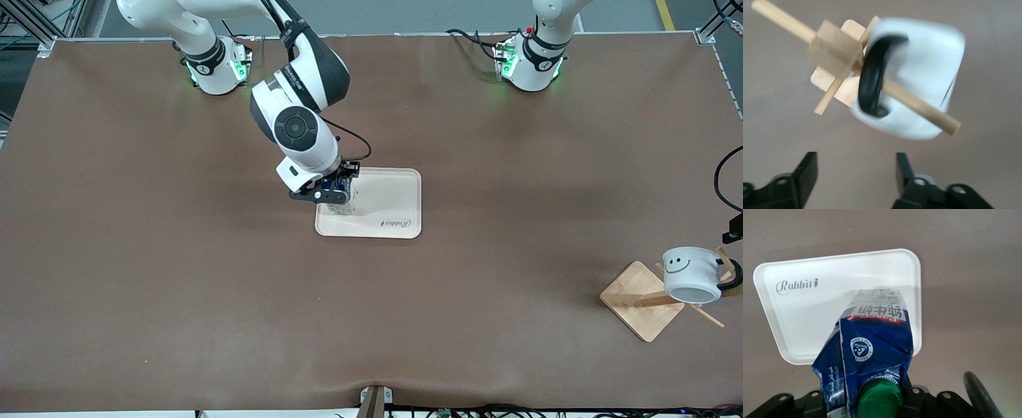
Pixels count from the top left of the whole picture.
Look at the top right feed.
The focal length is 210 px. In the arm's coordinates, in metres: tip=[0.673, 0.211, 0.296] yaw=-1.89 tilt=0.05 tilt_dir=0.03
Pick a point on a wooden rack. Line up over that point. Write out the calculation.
Wooden rack: at (837, 49)
Spot straight below the gripper: (867, 113)
Offset right in the image ≈ -0.006 m
Offset up in the image ≈ 0.088 m
Image right, in the arm's axes = (cos(yaw), sin(yaw)) = (cos(-1.89), sin(-1.89)) = (-0.314, -0.949)
Image up, in the arm's axes = (-sin(yaw), cos(yaw)) = (0.949, -0.314)
Move = offset right · image right + offset up · image up = -0.006 · (-0.314, -0.949) + 0.088 · (0.949, -0.314) = (0.085, -0.022) m
Target = tip + move = (0.673, 0.211) + (0.085, -0.022) = (0.758, 0.189) m
Distance to move = √(0.085² + (-0.022)²) = 0.088 m
Lined up before moving (within 0.02 m)? 0.088 ≥ 0.02, so no
